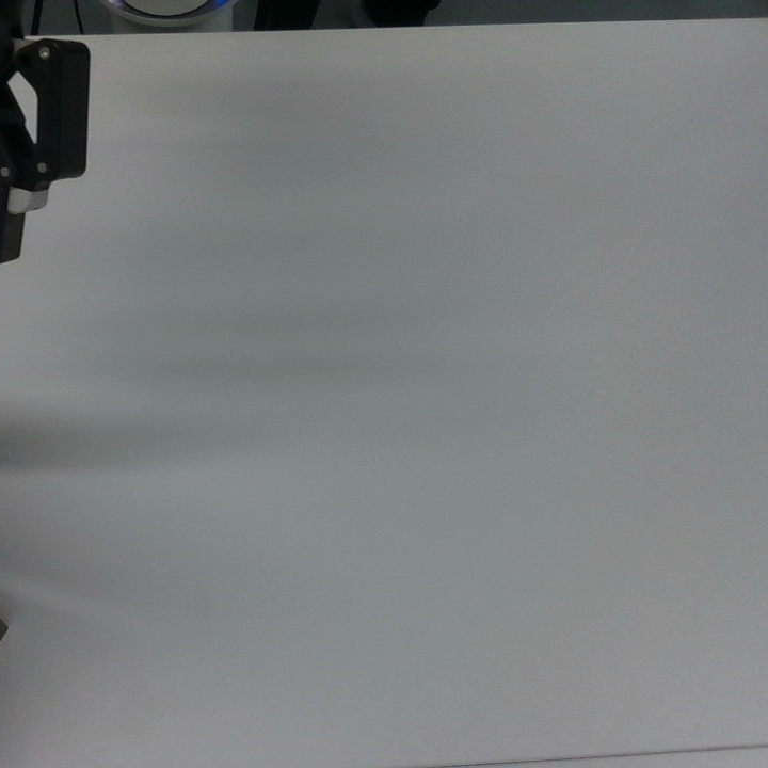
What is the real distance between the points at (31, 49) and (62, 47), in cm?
1.5
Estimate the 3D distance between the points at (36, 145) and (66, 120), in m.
0.02
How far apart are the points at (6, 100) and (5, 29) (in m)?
0.04
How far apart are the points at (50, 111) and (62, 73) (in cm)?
1.7
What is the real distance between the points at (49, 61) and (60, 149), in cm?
4.3
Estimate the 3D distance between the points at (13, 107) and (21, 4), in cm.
4.5
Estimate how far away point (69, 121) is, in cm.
42.0
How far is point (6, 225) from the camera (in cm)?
43.8
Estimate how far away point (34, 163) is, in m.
0.42
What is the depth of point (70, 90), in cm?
41.8
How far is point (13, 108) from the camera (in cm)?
43.9
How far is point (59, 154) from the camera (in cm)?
41.7
